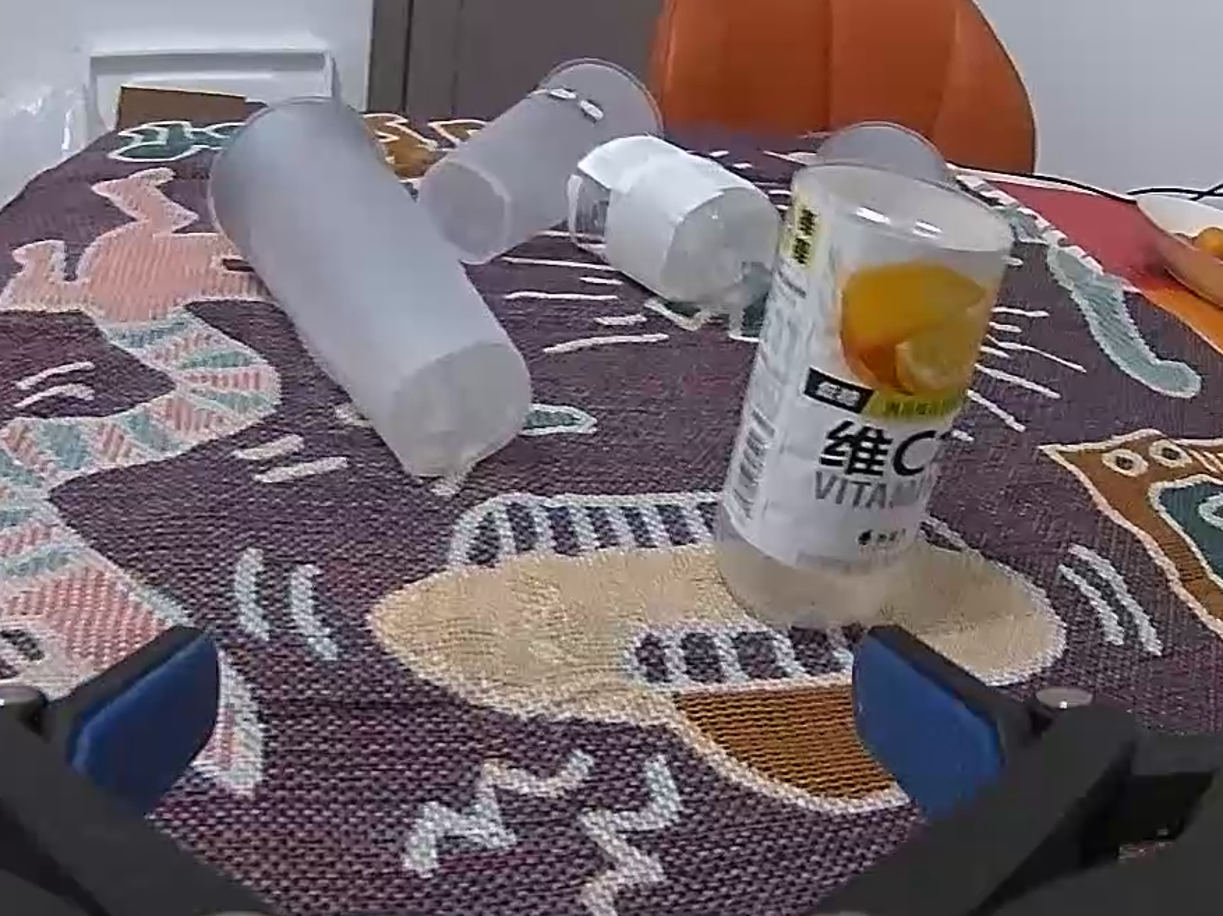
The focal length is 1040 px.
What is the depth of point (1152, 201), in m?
0.720
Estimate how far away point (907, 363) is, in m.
0.251
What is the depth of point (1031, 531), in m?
0.357
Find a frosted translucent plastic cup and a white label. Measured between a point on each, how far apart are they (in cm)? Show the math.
Frosted translucent plastic cup: pixel (353, 261), depth: about 37.1 cm
White label: pixel (872, 331), depth: about 24.9 cm
Gap in the image plane: about 15.4 cm
Depth gap = 37.1 - 24.9 = 12.2 cm
Total distance = sqrt(gap in the image plane^2 + depth gap^2) = sqrt(15.4^2 + 12.2^2) = 19.6 cm
